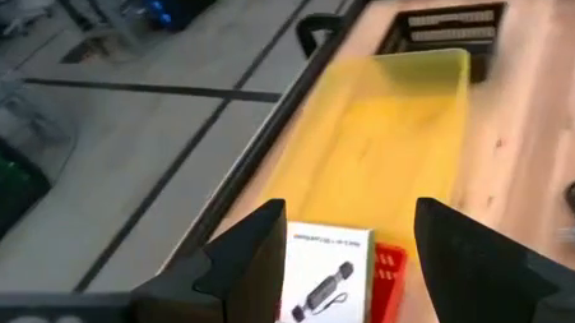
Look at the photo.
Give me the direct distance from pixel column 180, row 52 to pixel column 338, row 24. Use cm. 260.6
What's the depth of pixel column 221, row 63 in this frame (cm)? 272.7
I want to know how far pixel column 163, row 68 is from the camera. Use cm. 304.9
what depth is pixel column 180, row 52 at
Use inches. 121.9
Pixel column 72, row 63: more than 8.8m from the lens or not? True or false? False.
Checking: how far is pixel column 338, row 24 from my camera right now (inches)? 27.9
